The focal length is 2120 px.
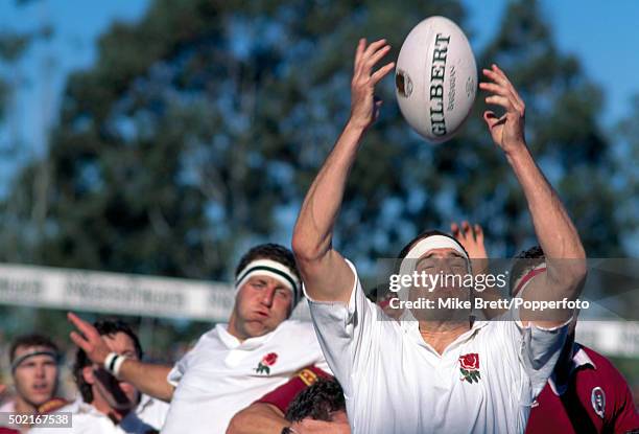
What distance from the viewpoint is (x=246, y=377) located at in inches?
420

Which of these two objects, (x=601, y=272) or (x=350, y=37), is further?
(x=350, y=37)

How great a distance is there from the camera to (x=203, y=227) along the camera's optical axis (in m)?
65.3

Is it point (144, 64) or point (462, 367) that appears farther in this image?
point (144, 64)

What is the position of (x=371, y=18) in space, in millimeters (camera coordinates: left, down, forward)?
(-1501, -5761, 61562)

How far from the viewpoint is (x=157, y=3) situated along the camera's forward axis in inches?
2638

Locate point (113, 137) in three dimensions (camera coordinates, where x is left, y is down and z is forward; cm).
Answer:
(653, -251, 6712)

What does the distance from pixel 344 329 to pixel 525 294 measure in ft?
2.23

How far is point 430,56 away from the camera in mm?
9297

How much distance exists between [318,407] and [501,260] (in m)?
2.82

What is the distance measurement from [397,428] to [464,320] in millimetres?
617

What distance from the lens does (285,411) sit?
9328mm

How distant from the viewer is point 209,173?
64.8 metres

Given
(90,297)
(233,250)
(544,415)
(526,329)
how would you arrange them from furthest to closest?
(233,250), (90,297), (544,415), (526,329)

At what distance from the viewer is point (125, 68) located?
217ft

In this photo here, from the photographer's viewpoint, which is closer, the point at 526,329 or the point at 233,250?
the point at 526,329

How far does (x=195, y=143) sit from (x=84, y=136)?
4.25m

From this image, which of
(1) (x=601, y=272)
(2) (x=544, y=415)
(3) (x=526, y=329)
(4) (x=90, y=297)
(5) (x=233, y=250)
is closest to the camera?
(3) (x=526, y=329)

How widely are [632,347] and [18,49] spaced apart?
3512cm

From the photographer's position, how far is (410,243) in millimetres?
7941

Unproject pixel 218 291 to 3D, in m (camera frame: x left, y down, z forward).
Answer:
(2.19, 1.61, 46.12)

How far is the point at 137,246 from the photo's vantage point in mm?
66125

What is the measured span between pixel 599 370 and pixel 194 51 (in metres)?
58.1
